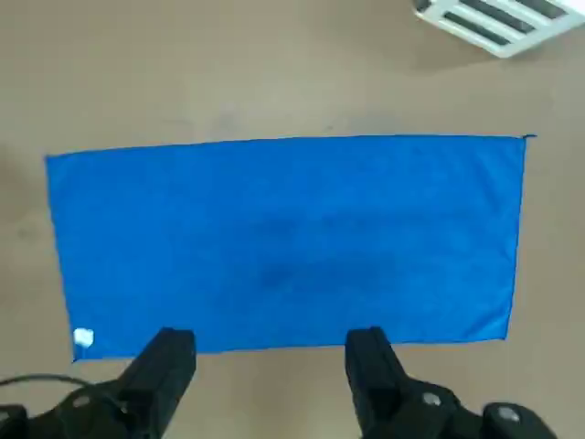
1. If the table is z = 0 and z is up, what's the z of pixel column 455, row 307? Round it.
0.00 m.
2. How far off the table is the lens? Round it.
0.56 m.
